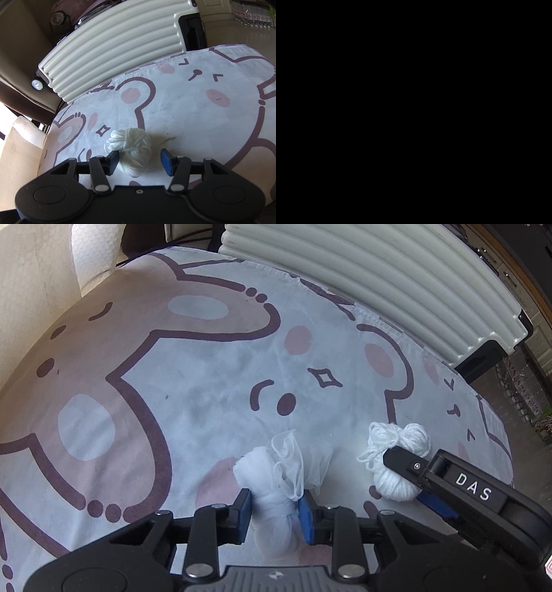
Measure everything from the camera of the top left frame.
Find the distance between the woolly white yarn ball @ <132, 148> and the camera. Approximately 12.9 centimeters.
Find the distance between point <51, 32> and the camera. Approximately 40.2 centimeters.
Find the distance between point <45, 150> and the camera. Approximately 33.2 centimeters.
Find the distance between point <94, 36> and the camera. Approximately 23.9 centimeters.
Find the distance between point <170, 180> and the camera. Approximately 14.5 centimeters.
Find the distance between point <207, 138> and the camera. Approximately 15.6 centimeters.
